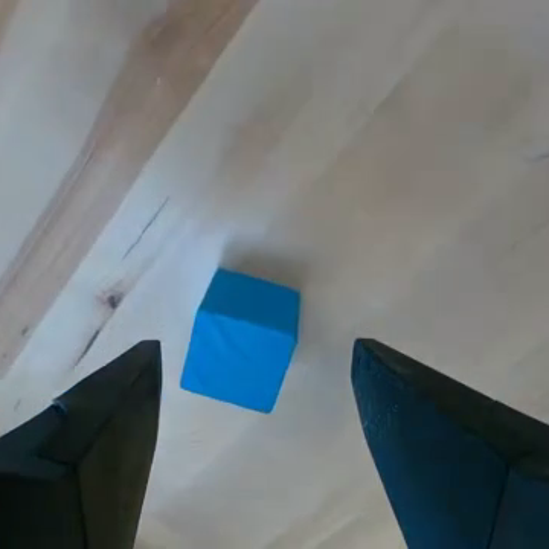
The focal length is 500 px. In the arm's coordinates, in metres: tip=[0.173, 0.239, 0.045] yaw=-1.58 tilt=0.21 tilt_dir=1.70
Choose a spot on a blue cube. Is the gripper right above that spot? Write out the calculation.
Blue cube: pixel (244, 339)
Spot straight below the gripper: (285, 274)
Gap right in the picture ≈ -0.009 m
Gap up in the picture ≈ -0.010 m
Picture right, in the arm's axes = (cos(yaw), sin(yaw)) = (cos(-1.58), sin(-1.58)) = (-0.009, -1.000)
Picture up, in the arm's axes = (-sin(yaw), cos(yaw)) = (1.000, -0.009)
Move = gap right · picture right + gap up · picture up = -0.009 · (-0.009, -1.000) + (-0.010) · (1.000, -0.009) = (-0.010, 0.009) m
New position = tip + move = (0.173, 0.239) + (-0.010, 0.009) = (0.163, 0.248) m
Length of the move = √((-0.010)² + 0.009²) = 0.013 m
Lined up (within 0.02 m)? 0.013 < 0.02, so yes
